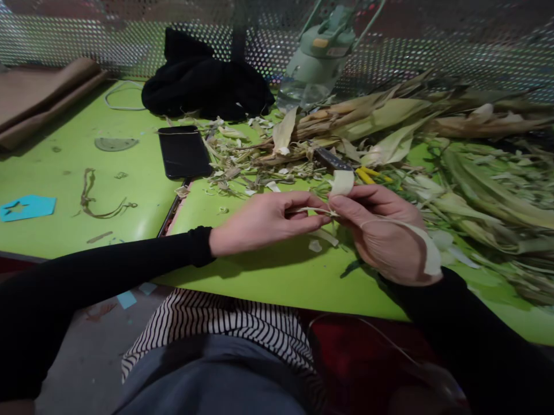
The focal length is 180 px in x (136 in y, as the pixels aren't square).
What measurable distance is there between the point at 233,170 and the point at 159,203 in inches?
5.52

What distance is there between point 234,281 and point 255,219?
0.396ft

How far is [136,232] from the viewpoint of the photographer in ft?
0.703

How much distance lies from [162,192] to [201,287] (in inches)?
7.52

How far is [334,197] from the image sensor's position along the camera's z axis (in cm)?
20.4

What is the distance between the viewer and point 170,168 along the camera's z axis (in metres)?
0.769

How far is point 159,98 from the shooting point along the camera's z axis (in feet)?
1.055

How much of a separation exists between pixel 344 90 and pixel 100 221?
2.310 feet

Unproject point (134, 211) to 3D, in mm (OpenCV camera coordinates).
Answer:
(-210, 8, 227)

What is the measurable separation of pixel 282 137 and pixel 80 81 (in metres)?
0.476

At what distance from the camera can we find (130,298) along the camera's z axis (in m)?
0.750

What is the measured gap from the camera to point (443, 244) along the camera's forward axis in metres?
0.327

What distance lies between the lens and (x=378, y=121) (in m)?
0.385

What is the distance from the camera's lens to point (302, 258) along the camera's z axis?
263 millimetres

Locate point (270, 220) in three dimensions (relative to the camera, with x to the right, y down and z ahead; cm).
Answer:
(-0.8, 1.6, 17.9)

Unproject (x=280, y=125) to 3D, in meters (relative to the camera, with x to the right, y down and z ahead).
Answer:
(0.003, -0.198, 0.346)

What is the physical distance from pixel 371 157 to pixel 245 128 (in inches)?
9.82

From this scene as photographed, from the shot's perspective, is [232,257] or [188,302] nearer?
[232,257]

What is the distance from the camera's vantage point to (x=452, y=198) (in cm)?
36.9
